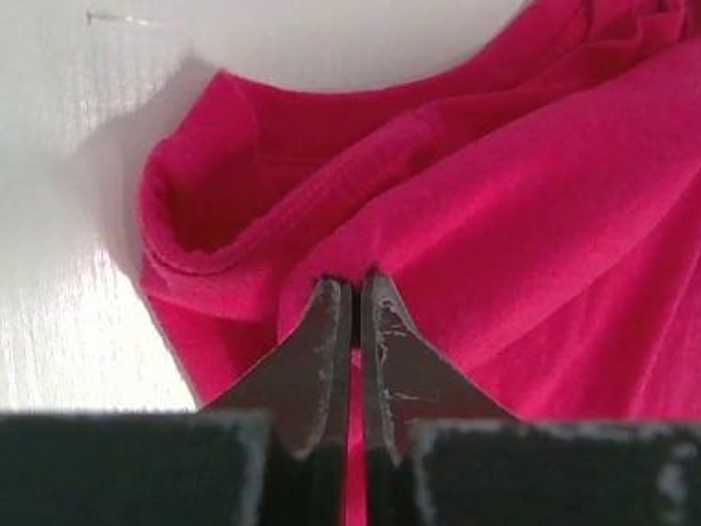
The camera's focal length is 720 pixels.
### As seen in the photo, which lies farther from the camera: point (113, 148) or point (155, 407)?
point (155, 407)

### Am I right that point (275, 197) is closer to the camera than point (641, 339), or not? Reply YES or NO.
YES

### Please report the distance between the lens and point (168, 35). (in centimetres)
15.5 cm

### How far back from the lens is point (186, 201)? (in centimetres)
16.2 cm

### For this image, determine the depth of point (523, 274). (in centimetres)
17.5 cm

